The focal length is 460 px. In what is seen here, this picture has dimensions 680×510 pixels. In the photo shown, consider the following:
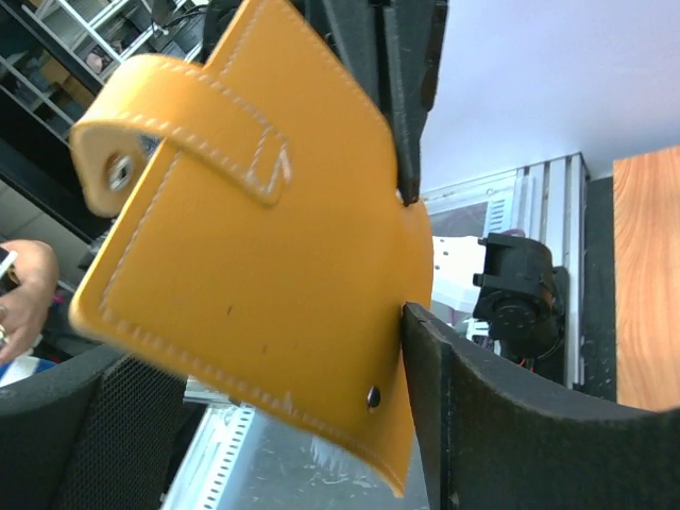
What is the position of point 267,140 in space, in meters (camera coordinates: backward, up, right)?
(-0.106, 0.027, -0.017)

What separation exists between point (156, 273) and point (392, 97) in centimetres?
11.1

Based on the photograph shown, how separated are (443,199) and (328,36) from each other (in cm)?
63.5

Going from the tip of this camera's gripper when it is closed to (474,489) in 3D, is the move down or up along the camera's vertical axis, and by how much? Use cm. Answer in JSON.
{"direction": "down", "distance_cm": 2.3}

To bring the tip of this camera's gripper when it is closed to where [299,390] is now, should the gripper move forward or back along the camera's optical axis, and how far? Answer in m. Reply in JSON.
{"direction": "back", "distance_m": 0.042}

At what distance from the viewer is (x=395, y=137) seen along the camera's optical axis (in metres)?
0.16

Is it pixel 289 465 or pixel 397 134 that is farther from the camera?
pixel 289 465

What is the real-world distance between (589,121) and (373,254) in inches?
24.64

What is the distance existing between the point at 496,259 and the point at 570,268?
177 millimetres

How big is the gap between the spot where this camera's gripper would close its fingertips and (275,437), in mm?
580

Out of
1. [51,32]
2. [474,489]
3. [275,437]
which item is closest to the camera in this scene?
[474,489]

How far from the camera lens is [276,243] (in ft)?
0.35

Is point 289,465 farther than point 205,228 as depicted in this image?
Yes

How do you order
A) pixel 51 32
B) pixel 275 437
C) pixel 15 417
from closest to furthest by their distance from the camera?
pixel 15 417, pixel 275 437, pixel 51 32

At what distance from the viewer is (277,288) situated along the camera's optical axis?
0.10 m

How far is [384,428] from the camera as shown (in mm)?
131

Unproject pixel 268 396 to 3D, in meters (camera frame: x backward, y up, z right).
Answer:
(-0.100, -0.031, -0.016)

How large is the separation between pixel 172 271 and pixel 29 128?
4.76 m

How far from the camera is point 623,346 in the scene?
0.47 m

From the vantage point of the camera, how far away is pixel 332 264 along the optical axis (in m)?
0.12

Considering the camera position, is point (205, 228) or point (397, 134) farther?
point (397, 134)

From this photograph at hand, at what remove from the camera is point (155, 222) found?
0.275 ft

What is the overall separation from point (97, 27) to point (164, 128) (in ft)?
14.44

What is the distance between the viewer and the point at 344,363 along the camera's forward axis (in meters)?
0.12

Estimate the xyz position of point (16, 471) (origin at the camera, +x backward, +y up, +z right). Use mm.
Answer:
(-58, -29, -43)

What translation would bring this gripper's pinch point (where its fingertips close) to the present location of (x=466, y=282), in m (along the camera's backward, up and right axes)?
(-0.291, -0.007, 0.133)

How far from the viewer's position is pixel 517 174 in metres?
0.72
